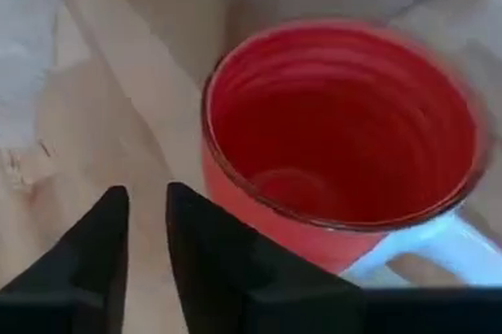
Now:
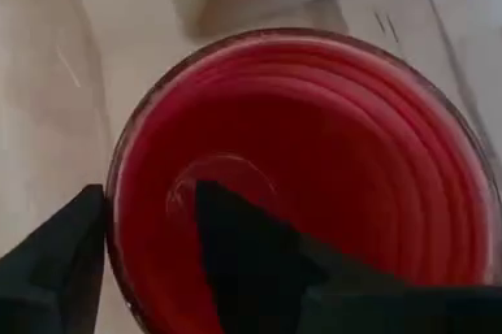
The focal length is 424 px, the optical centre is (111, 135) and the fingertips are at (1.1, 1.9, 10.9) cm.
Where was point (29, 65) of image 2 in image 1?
[98, 152]
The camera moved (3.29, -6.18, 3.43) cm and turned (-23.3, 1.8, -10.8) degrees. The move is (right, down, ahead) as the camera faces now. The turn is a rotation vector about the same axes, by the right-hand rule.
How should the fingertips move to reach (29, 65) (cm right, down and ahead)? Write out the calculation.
Same point in image 1: (98, 152)
Lens distortion: small
With the camera's turn undone = (98, 152) rotated by (23.3, -1.8, 10.8) degrees = (97, -31)
Disparity in y = -31 - 65 = -96 px
Pixels from centre = -31 - 135 = -166 px
Depth = (focal length × move down - pixels from centre × move ahead) / disparity = (424 × (-6.18) - (-166) × 3.43) / (-96) = (-2620.32 - (-569.38)) / (-96) = -2050.94 / (-96) = 21.4 cm
Right of the camera = (x - centre x) × depth / focal length = (29 - 111) × 21.4 / 424 = -4.1 cm
Down from the camera = (y - centre y) × depth / focal length = (65 - 135) × 21.4 / 424 = -3.5 cm
Offset = (right, down, depth) - fingertips = (-4.1, -3.5, 21.4) - (1.1, 1.9, 10.9) = (-5.2, -5.4, 10.5) cm
Is that point where the fingertips would close? no
